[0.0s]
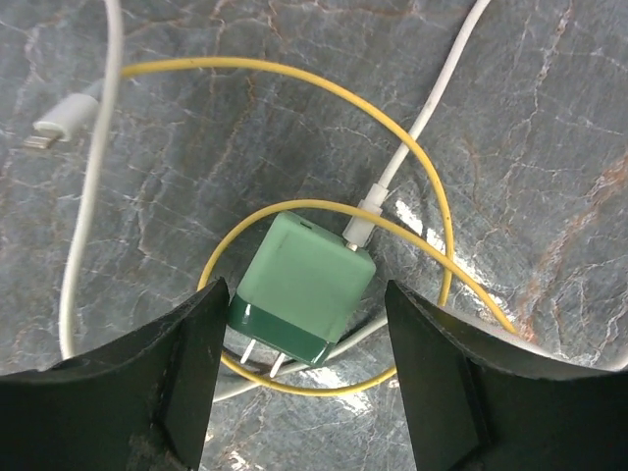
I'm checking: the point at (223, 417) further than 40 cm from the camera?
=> no
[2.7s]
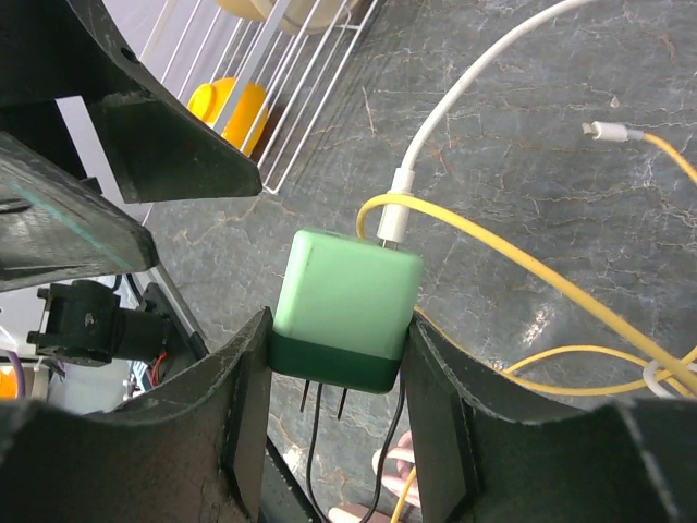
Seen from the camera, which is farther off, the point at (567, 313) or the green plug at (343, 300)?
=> the point at (567, 313)
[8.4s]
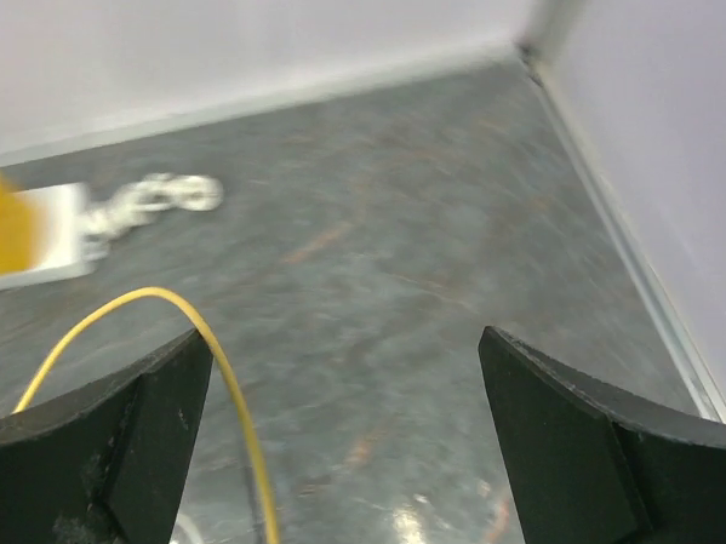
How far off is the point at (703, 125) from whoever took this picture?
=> 36.6 cm
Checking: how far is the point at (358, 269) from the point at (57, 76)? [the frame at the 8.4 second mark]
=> 31.6 cm
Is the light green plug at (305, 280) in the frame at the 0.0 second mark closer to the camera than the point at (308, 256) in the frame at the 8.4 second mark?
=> yes
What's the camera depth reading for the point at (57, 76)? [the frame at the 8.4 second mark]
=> 40.8 cm
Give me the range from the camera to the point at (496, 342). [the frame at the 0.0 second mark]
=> 8.6 cm
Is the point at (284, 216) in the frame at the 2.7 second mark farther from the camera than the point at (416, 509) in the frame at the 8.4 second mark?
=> yes
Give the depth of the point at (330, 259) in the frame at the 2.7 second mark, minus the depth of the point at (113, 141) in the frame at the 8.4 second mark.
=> -33.1 cm
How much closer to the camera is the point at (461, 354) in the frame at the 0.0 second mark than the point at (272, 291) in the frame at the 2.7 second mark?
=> 36.9 cm
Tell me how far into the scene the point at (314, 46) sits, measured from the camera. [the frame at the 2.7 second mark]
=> 51.4 cm
